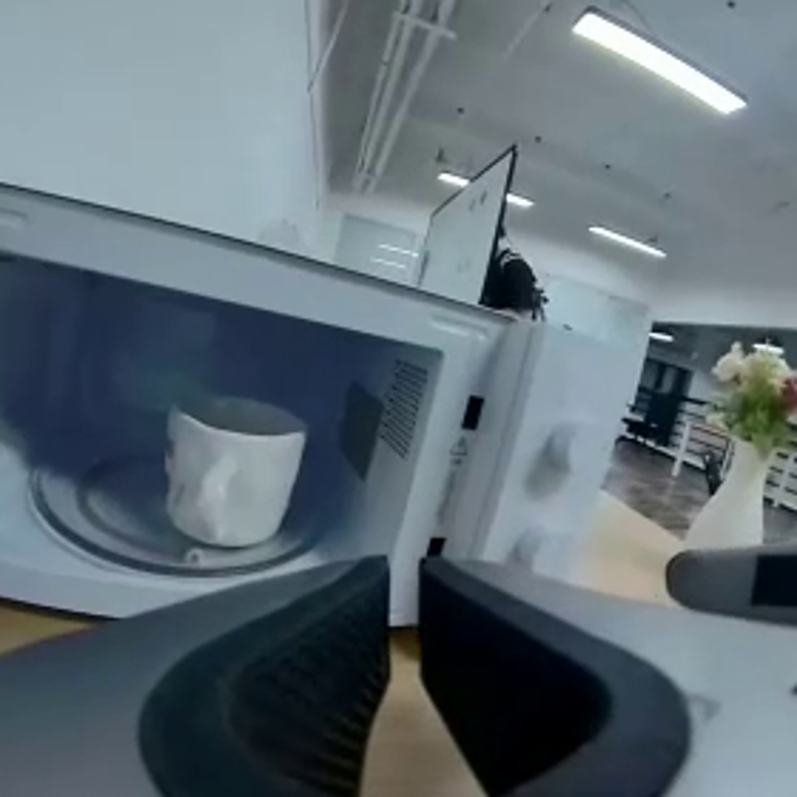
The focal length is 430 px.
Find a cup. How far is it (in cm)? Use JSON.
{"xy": [234, 473], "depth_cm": 26.2}
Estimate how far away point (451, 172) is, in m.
5.27
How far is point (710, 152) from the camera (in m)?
3.94
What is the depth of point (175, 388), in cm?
46.5
